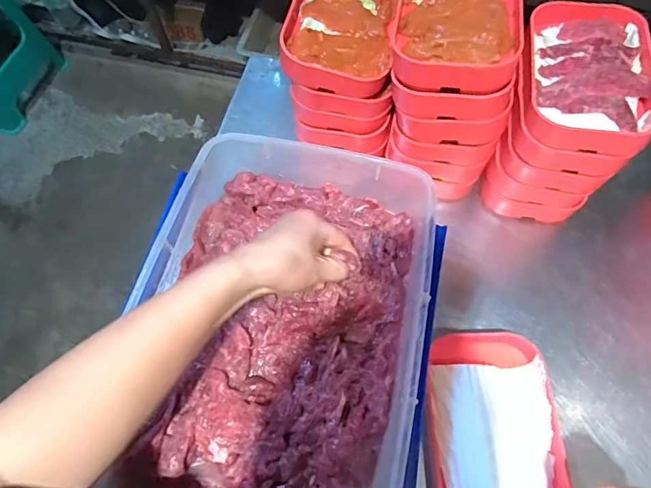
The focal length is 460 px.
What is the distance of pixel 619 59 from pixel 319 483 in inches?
19.73

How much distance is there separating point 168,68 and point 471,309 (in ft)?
5.255

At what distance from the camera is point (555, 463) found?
449 millimetres

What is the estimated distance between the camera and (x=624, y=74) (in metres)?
0.448

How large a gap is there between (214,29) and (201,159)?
1.591 metres

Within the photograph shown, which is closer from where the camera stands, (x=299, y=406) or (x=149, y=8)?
(x=299, y=406)

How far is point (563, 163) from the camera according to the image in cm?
48.1

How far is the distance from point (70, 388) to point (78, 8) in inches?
75.41

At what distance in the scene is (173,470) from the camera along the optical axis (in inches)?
15.94

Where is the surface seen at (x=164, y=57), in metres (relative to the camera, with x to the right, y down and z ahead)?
(-0.586, -0.686, 1.674)

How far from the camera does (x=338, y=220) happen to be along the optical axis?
1.690ft

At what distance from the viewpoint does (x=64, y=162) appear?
1605 mm

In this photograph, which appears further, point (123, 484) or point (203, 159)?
point (203, 159)

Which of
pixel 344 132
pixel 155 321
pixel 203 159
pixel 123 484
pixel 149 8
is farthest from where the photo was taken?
pixel 149 8

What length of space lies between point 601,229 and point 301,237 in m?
0.415

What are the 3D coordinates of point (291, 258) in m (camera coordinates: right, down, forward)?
(-0.027, 0.011, 0.377)

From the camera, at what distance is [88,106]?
170.2cm

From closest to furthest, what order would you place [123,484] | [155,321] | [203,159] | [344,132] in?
1. [155,321]
2. [123,484]
3. [203,159]
4. [344,132]

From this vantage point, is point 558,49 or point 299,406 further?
point 558,49

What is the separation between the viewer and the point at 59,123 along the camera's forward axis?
1.658 meters

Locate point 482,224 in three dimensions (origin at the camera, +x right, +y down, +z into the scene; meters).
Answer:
(0.206, -0.027, 0.600)

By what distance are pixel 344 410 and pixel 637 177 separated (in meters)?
0.506

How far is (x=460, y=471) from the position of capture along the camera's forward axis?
445 mm
